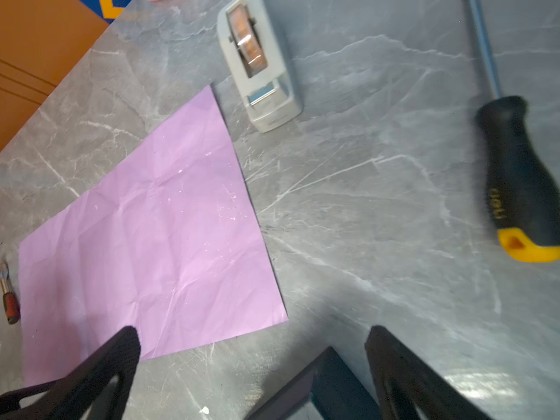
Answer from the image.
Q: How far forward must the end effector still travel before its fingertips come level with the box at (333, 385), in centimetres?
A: 2.9 cm.
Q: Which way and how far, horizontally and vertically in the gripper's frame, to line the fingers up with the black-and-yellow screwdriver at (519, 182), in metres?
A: Move 0.164 m to the right and 0.034 m up.
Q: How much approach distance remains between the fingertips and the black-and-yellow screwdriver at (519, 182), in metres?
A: It's 0.069 m.
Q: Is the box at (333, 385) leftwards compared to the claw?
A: no
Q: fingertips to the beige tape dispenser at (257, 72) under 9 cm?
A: no
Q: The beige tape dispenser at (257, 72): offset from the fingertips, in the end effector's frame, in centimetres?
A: In the gripper's own frame, the offset from the fingertips to the beige tape dispenser at (257, 72) is 0.9 cm to the right, 9.0 cm up and 19.2 cm forward.
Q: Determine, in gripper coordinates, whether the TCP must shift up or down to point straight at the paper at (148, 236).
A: In the gripper frame, pointing straight at the paper at (148, 236) requires the gripper to move down.
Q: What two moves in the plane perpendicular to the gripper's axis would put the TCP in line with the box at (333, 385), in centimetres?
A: To center the box at (333, 385) on the tool axis, the gripper moves 5.8 cm to the right and 8.9 cm down.
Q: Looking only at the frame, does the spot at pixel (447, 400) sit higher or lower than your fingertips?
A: In the frame, the spot at pixel (447, 400) appears lower than the fingertips.
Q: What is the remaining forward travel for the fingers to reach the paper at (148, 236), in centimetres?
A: Still 21.0 cm.
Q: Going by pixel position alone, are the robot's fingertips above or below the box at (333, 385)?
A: In the image, the robot's fingertips are above the box at (333, 385).
